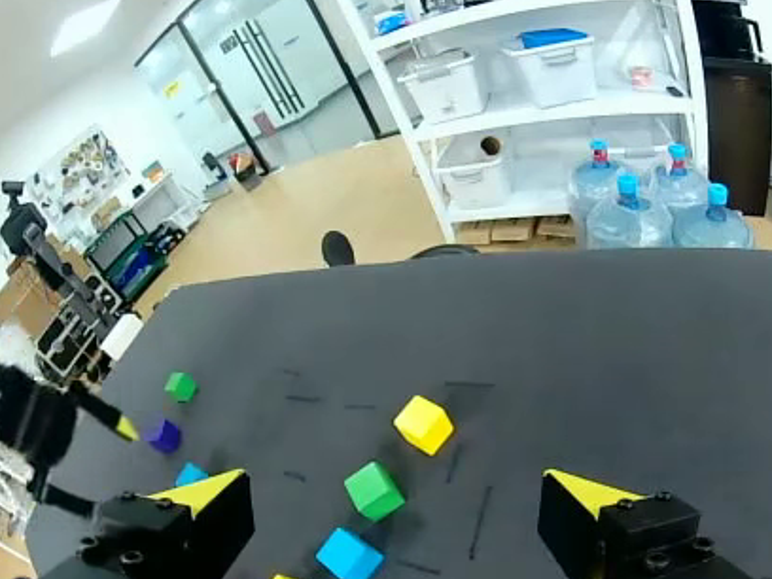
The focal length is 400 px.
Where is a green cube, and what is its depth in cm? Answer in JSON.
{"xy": [373, 492], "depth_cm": 27.5}
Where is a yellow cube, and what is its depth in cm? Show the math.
Location: (424, 424)
Edge pixels: (406, 405), (443, 442)
Apparent size = √((443 - 406)² + (442 - 405)²) = 52 px
Physical size ≈ 4.2 cm
Depth = focal length × physical size / apparent size = 400 × 4.2 / 52 = 32.3 cm
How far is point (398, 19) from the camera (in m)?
1.099
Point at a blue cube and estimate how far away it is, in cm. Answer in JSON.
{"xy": [345, 553], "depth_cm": 24.7}
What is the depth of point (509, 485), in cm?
27.1
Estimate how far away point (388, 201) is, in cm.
243.9
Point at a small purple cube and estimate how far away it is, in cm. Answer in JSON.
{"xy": [163, 436], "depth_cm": 42.0}
